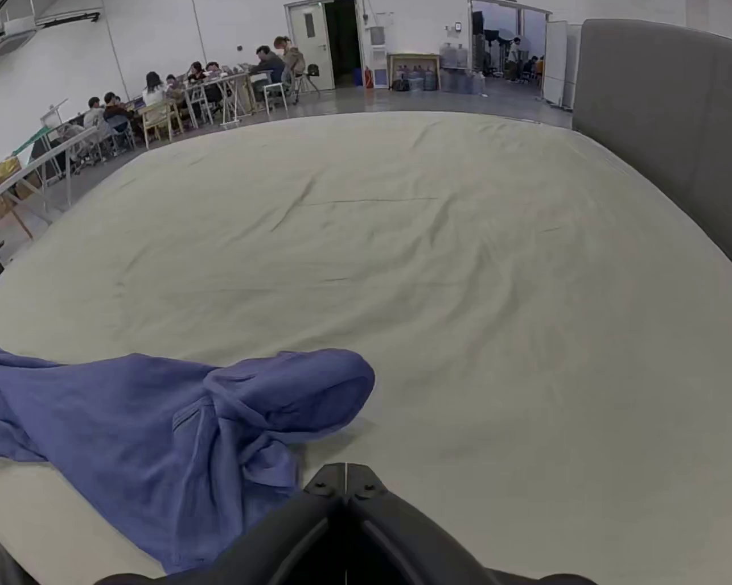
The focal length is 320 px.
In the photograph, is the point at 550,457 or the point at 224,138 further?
the point at 224,138

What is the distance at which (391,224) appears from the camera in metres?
0.462

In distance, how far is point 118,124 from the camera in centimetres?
409.3

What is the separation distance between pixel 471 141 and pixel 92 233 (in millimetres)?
998

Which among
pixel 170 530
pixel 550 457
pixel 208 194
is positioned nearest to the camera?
pixel 170 530

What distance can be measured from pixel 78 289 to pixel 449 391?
61.2 cm

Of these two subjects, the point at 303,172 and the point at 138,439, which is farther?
the point at 303,172

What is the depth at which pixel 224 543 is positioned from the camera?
0.123 m

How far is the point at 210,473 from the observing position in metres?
0.150

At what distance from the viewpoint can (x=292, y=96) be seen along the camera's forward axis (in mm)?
4904

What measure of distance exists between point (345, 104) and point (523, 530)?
18.286 feet

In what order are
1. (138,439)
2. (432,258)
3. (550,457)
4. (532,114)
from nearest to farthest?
(138,439) → (550,457) → (432,258) → (532,114)

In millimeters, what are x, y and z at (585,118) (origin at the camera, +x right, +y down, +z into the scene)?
(859, -709, 979)

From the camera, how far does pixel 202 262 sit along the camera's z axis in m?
0.427

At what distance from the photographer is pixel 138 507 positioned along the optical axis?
0.435 feet

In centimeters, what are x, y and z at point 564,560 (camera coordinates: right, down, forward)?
(14.2, 17.5, 14.0)

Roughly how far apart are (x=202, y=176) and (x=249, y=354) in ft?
2.174

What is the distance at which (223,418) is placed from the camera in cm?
17.0

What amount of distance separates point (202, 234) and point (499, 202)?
49.7 centimetres

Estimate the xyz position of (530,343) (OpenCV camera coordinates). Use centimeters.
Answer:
(16.1, 4.5, 28.7)

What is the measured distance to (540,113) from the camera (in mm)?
4467

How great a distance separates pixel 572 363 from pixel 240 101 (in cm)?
595.3

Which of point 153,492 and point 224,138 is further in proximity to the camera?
point 224,138
